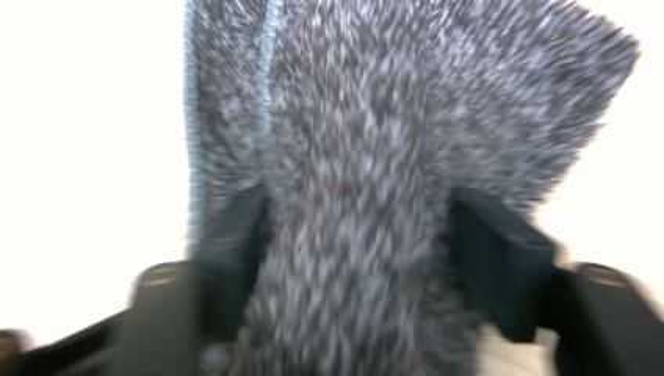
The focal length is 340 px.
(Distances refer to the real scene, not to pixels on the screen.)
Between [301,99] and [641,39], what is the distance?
134 mm

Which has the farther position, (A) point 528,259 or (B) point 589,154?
(B) point 589,154

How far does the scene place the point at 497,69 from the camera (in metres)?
0.097

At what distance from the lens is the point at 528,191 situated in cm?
9.5

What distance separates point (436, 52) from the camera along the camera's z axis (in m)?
0.101

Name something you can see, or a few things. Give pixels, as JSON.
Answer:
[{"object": "cloth", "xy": [376, 118]}]

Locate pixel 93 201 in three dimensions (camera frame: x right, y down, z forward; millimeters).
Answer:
(-79, 5, 112)

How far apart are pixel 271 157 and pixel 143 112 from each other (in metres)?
0.056

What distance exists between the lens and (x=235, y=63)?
10.7 centimetres

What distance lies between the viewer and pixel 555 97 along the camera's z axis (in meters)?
0.094

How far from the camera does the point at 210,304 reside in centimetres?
6.7

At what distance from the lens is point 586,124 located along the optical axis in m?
0.092

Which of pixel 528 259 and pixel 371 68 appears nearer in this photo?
pixel 528 259

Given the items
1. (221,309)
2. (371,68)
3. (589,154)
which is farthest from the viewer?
(589,154)

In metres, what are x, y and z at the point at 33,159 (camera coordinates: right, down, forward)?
(-0.101, -0.010, 0.115)

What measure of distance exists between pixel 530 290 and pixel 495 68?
6.2 centimetres

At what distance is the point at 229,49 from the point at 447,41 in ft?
0.221

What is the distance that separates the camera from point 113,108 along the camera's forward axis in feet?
0.390
